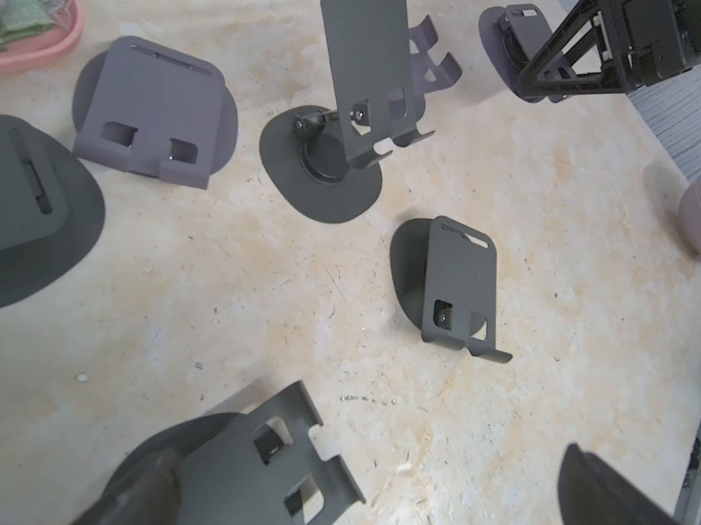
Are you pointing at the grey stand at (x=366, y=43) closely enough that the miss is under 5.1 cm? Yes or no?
no
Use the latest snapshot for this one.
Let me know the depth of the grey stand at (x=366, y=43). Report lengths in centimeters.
19.5
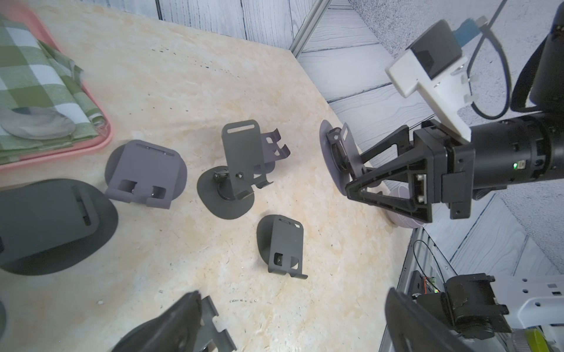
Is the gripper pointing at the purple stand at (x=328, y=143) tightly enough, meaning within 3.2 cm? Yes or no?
no
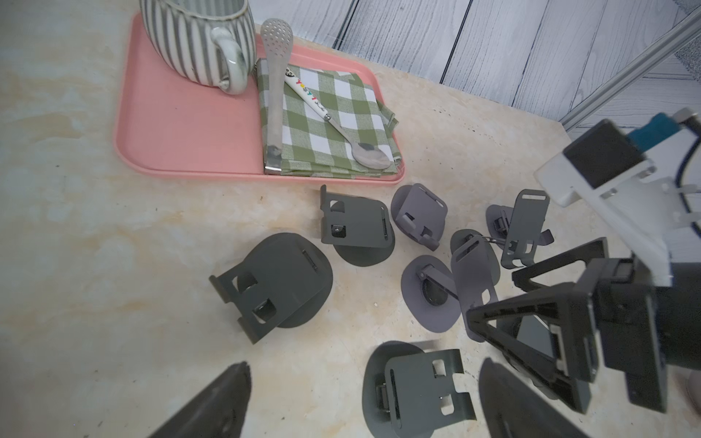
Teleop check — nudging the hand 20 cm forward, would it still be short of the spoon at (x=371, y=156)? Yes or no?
yes
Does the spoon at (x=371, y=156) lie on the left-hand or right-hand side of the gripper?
right
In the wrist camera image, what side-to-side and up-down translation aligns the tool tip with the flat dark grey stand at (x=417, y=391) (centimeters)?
5.2 right; 12.8 down
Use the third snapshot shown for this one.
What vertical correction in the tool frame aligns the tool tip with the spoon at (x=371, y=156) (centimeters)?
2.8 up
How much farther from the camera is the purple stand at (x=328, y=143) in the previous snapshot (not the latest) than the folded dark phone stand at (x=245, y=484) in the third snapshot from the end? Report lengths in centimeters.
5.5
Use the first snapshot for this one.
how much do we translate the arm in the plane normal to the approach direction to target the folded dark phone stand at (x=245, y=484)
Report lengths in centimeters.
4.7 left; 7.0 down
